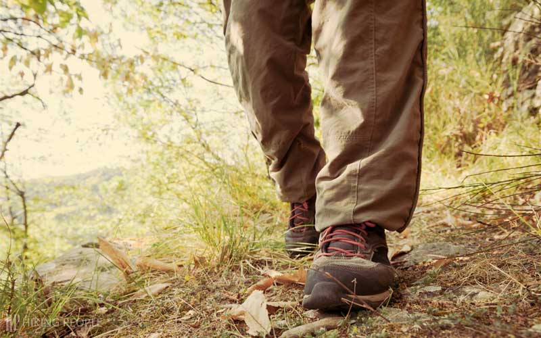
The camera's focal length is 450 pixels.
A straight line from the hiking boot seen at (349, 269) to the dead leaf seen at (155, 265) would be 42 cm long.
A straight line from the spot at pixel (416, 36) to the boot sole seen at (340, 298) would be 35 cm long.
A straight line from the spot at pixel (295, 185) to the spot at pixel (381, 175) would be 27 cm long.
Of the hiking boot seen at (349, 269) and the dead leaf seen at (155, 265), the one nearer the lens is the hiking boot.
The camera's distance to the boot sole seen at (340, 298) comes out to 53 cm.
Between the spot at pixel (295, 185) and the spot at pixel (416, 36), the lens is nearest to the spot at pixel (416, 36).
